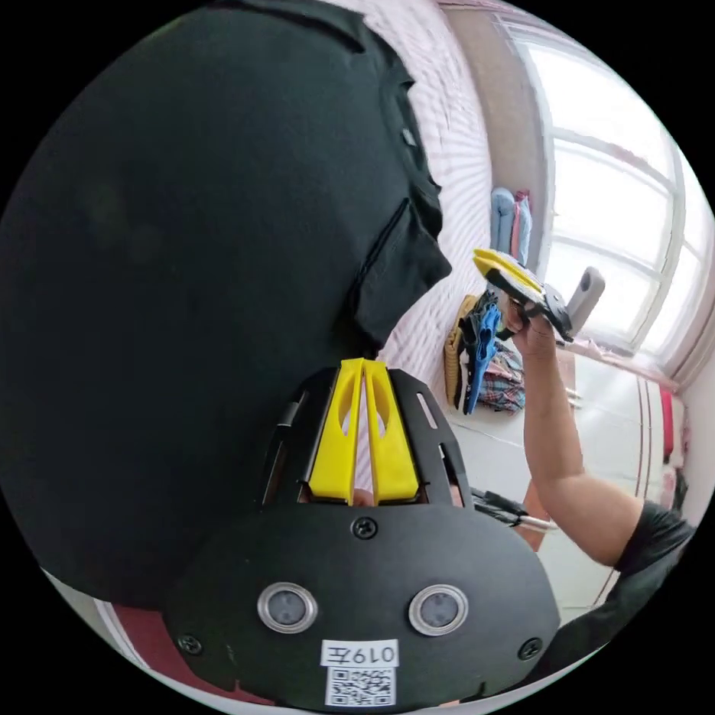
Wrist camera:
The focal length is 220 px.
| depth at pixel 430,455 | 0.070 m |
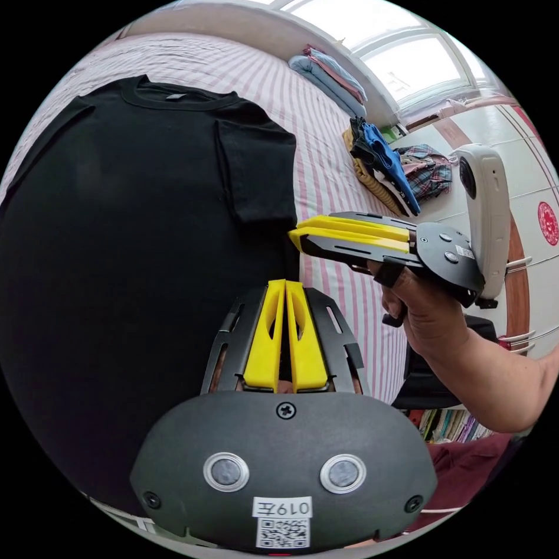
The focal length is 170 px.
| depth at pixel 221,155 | 0.173 m |
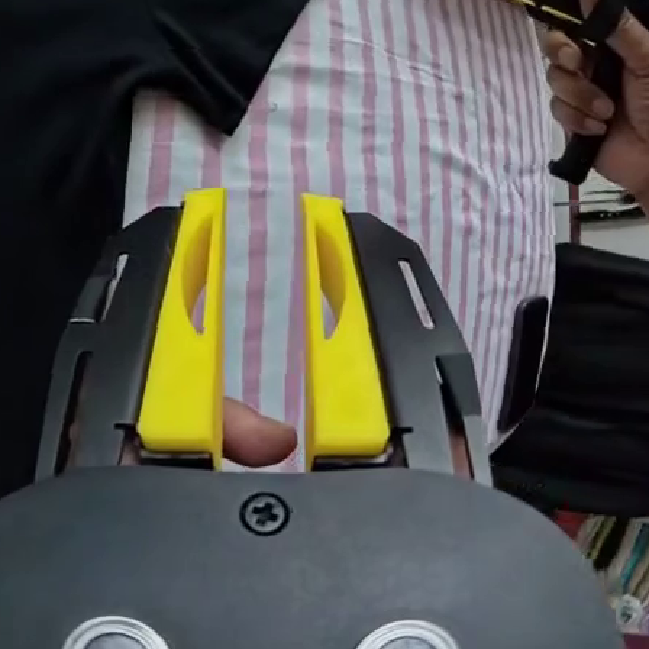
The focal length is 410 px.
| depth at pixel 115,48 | 0.181 m |
